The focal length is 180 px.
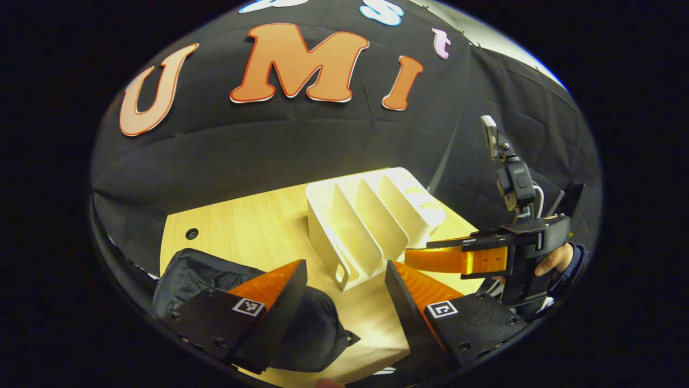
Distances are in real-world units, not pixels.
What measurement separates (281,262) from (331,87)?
1.894 feet

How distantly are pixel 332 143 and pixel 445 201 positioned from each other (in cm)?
90.5

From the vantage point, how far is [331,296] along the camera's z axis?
0.343 m

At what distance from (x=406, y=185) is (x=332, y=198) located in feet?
0.734

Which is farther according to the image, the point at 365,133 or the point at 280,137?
the point at 365,133

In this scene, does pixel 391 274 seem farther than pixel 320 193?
No

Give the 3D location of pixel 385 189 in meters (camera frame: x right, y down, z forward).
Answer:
(0.120, -0.024, 0.494)

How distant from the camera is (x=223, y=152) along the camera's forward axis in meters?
0.409

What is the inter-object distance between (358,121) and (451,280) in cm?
68.6

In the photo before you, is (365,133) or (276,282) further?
(365,133)

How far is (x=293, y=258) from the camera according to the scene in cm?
41.0

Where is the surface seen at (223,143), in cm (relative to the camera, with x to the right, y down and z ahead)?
(-35.2, -17.7, 39.1)

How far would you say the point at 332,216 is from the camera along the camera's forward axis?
1.565ft

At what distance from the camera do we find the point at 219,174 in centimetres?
45.2

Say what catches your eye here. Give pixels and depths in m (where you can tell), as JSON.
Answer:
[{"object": "white bookshelf", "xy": [371, 221], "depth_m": 0.462}, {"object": "wooden table", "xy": [258, 231], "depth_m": 0.459}, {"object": "black schoolbag", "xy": [197, 272]}]

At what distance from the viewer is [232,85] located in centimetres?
27.6

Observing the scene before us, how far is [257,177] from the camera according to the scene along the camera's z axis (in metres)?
0.547

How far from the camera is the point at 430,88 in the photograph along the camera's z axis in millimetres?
574
